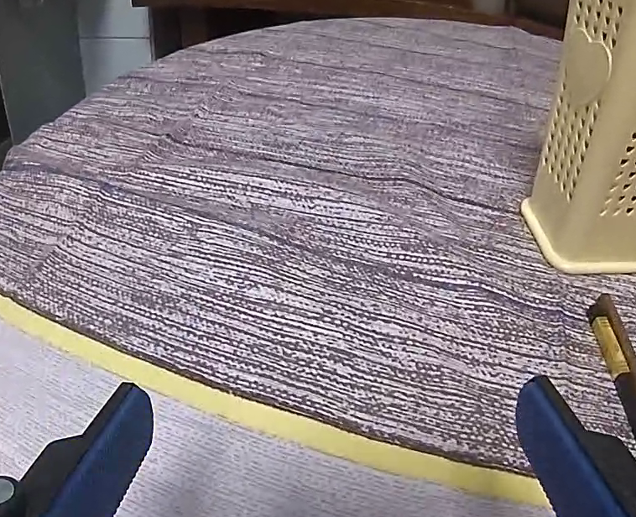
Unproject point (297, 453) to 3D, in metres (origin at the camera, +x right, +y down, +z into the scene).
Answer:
(-0.007, 0.066, 0.167)

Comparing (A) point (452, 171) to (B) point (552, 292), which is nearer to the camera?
(B) point (552, 292)

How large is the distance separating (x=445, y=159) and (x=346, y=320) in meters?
0.154

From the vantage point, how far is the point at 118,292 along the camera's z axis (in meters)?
0.220

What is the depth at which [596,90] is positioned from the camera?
191mm

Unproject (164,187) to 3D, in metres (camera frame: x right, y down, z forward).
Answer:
(-0.087, -0.039, 0.279)

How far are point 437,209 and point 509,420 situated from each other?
0.129 metres

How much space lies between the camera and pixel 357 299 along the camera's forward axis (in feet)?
0.726

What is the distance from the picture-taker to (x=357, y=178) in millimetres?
298

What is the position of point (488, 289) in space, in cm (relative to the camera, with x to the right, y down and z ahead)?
(7.7, 1.4, 22.4)

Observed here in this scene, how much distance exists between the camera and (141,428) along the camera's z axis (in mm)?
106

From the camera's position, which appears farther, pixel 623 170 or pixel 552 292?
pixel 552 292

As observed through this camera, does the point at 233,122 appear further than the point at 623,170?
Yes

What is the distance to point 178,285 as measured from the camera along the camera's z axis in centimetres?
22.5

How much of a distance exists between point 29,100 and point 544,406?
0.930 meters

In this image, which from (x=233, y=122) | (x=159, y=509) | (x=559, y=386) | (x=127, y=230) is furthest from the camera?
(x=233, y=122)

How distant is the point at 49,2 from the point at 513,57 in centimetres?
76.3

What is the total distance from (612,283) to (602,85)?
10.4 cm

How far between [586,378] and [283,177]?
0.627 ft

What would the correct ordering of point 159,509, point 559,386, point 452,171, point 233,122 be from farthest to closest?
point 233,122, point 452,171, point 559,386, point 159,509

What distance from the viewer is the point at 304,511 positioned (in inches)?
5.95

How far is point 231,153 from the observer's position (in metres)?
0.311

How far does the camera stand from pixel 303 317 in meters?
0.212
